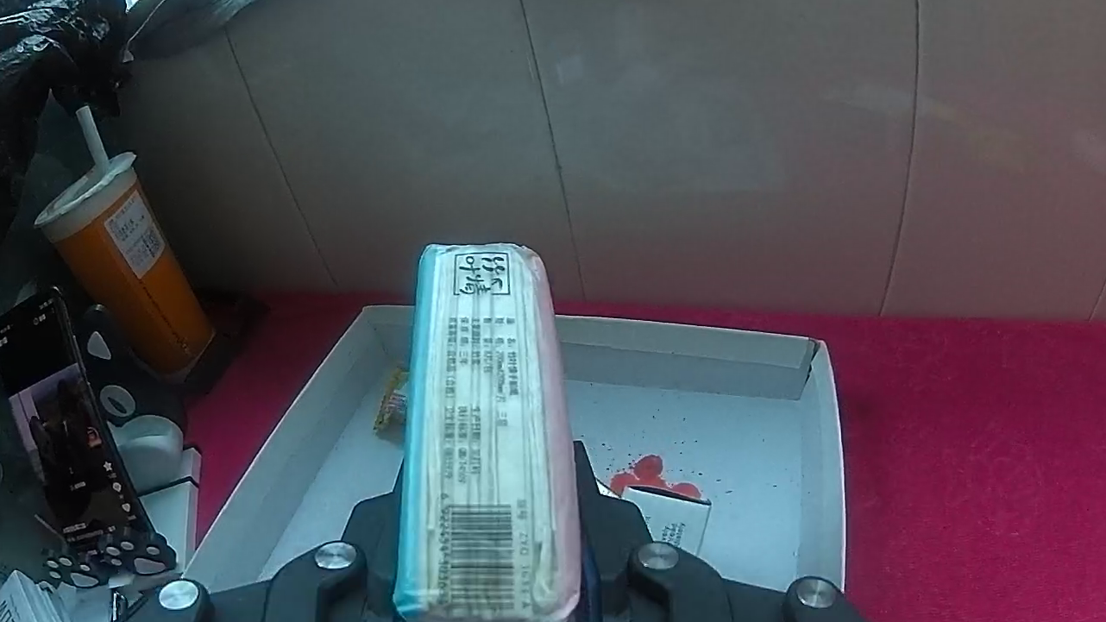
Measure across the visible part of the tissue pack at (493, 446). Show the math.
Physical size ≈ 2.7 cm
Endpoints: (405, 440), (572, 452)
Apparent size = √((572 − 405)² + (452 − 440)²) = 167 px
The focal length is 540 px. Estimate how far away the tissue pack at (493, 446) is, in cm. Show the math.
Depth = focal length × physical size ÷ apparent size = 540 × 2.7 ÷ 167 = 8.7 cm
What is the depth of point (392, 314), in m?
0.30
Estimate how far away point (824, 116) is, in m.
0.21
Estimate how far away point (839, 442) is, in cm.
17.2
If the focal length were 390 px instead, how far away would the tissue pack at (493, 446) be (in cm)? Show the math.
Depth = focal length × physical size ÷ apparent size = 390 × 2.7 ÷ 167 = 6.3 cm
